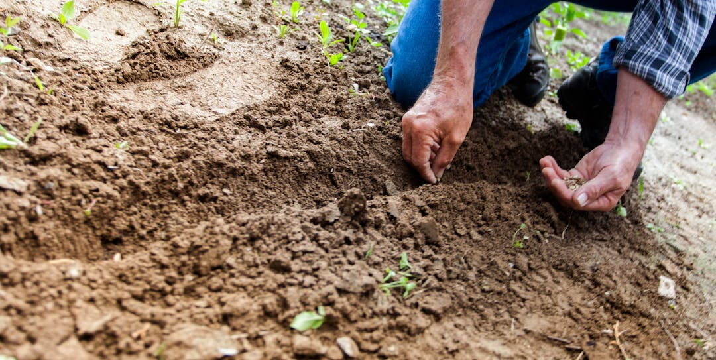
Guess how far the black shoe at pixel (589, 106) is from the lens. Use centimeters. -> About 75.2 centimeters.
